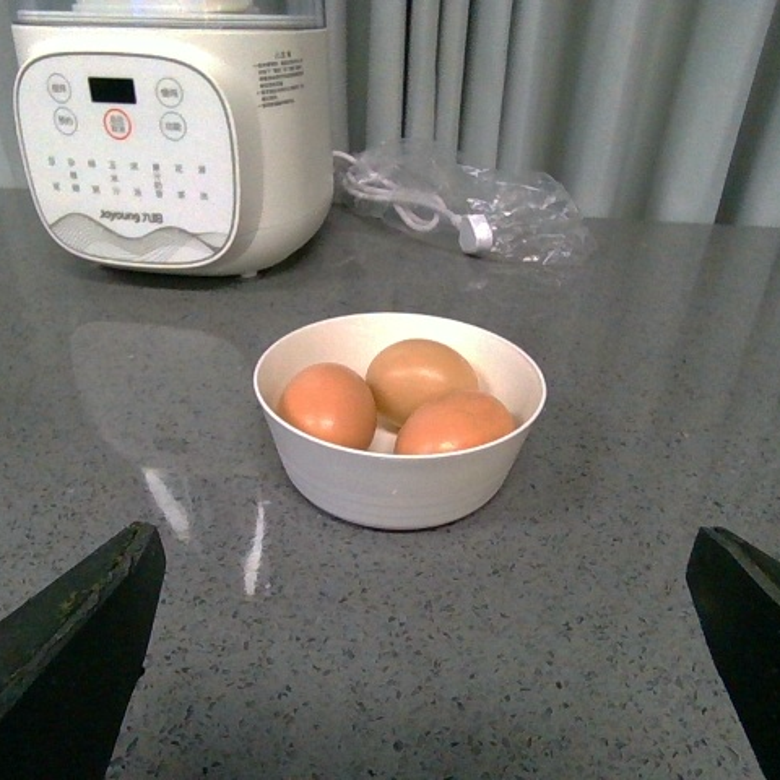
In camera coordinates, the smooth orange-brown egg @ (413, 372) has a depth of 0.280 m.
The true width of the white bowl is 0.102 m.
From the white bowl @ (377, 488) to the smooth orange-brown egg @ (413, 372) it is 0.070 m.
